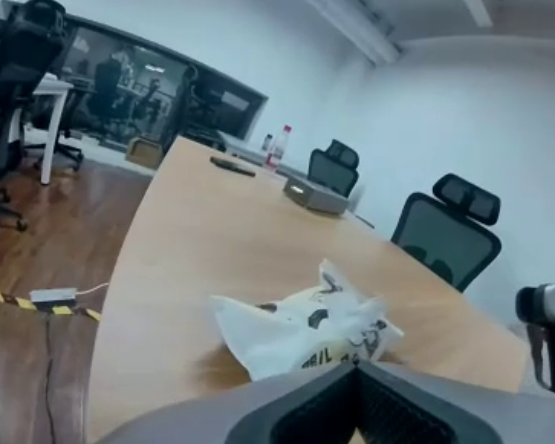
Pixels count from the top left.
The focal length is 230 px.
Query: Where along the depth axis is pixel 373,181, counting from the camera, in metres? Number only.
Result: 2.029
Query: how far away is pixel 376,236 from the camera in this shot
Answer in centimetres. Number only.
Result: 79.7
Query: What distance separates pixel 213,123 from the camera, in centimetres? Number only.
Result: 280.0
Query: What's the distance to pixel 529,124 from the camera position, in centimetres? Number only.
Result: 90.5
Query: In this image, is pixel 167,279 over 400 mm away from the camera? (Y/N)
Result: N
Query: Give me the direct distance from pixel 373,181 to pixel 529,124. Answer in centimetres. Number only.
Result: 137.3
